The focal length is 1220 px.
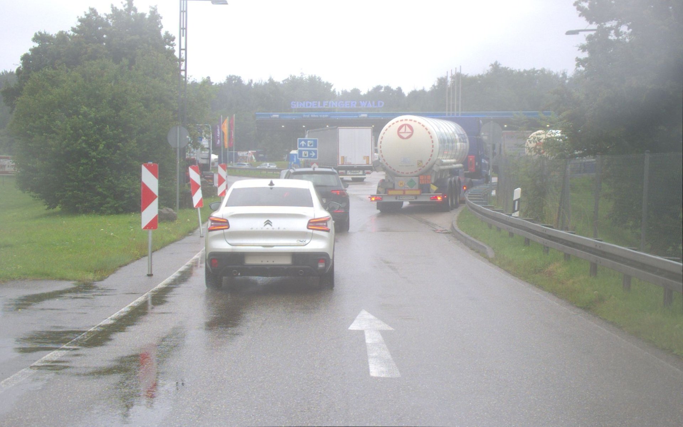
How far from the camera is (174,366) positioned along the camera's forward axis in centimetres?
1868

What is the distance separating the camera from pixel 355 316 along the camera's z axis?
1519 centimetres

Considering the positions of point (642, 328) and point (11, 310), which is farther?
point (642, 328)

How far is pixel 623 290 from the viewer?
16.1 metres

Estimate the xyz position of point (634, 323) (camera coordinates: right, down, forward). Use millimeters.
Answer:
(3215, 1240, 13272)

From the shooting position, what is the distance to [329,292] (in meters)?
15.8

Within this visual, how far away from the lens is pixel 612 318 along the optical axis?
45.9ft

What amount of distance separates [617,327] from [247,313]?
6939 mm

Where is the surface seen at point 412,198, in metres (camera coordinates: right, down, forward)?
(2.42, -0.35, 40.51)

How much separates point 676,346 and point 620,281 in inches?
226

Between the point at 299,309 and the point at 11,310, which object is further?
the point at 299,309

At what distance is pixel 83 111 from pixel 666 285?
101ft

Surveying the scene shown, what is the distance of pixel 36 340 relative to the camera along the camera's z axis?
840 centimetres

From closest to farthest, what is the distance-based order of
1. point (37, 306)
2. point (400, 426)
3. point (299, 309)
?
point (400, 426), point (37, 306), point (299, 309)

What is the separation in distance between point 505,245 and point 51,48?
171 feet

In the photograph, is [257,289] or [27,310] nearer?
[27,310]

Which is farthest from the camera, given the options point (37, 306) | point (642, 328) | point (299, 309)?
point (299, 309)

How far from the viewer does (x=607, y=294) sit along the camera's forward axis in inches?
627

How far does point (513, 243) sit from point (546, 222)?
77cm

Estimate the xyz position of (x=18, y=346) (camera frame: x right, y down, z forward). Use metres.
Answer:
(-2.23, 0.95, 8.47)

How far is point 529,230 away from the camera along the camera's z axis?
23386mm

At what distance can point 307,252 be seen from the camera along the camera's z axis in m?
15.6

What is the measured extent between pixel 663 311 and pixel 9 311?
8.03 m
